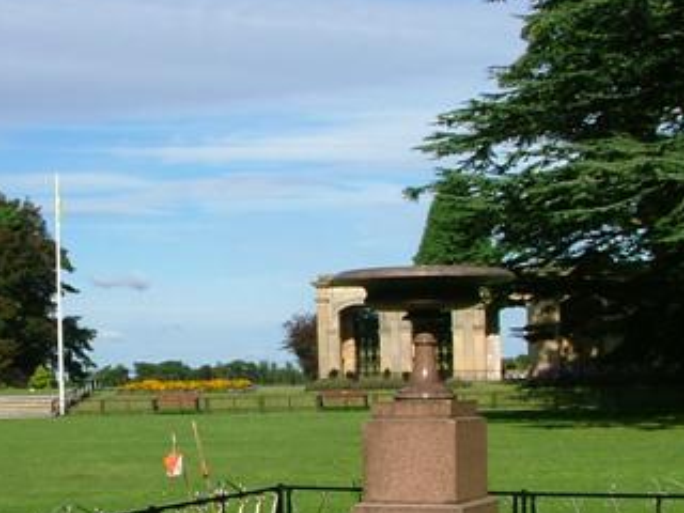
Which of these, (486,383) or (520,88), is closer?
(520,88)

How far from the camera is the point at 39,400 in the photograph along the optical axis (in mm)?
56346

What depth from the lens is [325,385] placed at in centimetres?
6242

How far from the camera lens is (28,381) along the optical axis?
240 feet

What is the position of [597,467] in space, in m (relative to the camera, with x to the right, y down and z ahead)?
(3.99, 3.31, 21.68)

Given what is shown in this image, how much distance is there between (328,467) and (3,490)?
229 inches

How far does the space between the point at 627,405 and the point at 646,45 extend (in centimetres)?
1618

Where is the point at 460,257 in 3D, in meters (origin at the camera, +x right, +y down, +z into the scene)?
(2.84, 0.04, 33.42)

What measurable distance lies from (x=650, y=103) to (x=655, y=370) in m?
21.3

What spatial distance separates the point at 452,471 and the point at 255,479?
10.5m

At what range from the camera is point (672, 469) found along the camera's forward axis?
21125mm

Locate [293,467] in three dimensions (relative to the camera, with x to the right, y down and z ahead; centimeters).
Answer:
(-81, 357, 2308)

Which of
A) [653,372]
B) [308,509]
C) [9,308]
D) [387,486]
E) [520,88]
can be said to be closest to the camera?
[387,486]

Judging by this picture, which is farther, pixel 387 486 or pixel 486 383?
pixel 486 383

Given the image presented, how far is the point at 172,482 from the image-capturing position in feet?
67.1

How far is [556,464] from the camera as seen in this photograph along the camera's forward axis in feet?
72.7

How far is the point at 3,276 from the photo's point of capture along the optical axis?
74475 mm

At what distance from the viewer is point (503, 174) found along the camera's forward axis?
1274 inches

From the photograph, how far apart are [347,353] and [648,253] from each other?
45643 millimetres

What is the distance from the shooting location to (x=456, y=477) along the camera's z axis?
10558 mm

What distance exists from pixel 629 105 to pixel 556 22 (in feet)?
10.5

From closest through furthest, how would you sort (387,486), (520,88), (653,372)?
(387,486)
(520,88)
(653,372)

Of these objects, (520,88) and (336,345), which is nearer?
(520,88)
